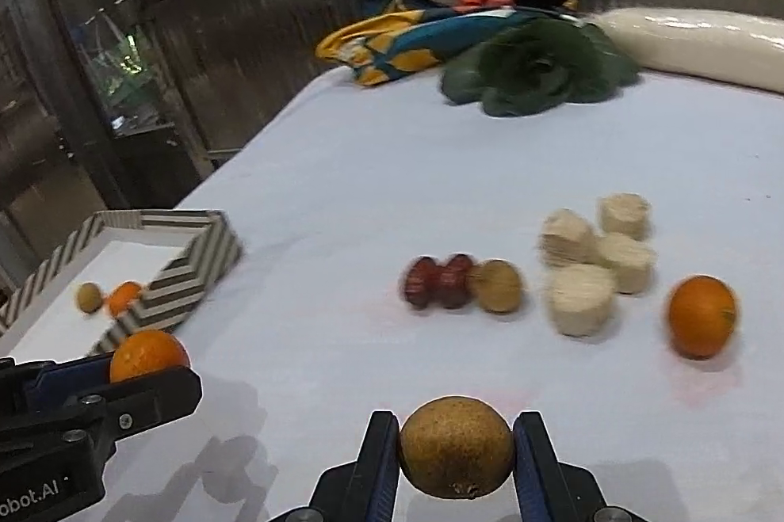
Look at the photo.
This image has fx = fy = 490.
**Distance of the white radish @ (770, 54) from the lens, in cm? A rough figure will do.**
The camera is 32 centimetres from the white radish @ (770, 54).

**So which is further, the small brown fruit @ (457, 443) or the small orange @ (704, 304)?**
The small orange sits farther back.

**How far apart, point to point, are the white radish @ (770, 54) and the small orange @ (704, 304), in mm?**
Approximately 321 millimetres.

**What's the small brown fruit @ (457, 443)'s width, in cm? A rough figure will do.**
The small brown fruit @ (457, 443): about 3 centimetres.

